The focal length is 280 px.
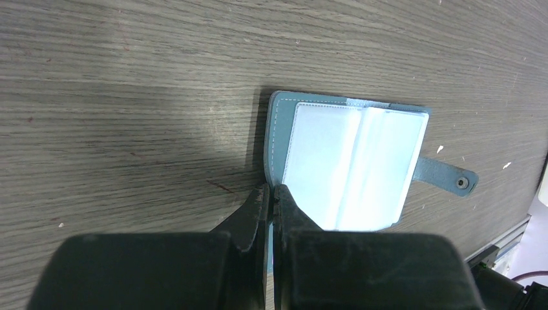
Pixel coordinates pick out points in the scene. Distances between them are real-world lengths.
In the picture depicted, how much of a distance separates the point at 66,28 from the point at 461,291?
119 mm

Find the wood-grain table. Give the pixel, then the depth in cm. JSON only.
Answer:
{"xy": [129, 77], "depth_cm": 10.3}

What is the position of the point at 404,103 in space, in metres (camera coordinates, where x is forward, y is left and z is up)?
(0.208, -0.098, 0.040)

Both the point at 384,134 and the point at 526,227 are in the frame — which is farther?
the point at 526,227

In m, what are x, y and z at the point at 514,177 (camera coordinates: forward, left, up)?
(0.452, -0.394, -0.034)

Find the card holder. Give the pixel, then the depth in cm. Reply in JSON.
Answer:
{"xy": [349, 161], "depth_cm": 18.1}

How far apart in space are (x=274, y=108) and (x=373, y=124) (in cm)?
8.0

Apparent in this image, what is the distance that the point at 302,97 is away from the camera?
0.476ft

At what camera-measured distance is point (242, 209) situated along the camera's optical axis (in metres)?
0.102

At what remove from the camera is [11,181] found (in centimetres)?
9.3

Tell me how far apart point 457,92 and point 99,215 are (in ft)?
0.935

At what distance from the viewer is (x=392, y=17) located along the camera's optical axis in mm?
172

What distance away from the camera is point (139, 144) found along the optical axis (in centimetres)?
11.2

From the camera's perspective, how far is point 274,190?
0.132 m

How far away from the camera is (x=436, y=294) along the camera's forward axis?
0.098 ft

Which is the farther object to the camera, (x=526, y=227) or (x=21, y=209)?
(x=526, y=227)

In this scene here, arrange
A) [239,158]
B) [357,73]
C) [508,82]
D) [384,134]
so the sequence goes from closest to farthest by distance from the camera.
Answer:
[239,158] < [357,73] < [384,134] < [508,82]

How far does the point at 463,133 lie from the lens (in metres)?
0.284

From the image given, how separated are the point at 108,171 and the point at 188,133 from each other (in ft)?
0.113
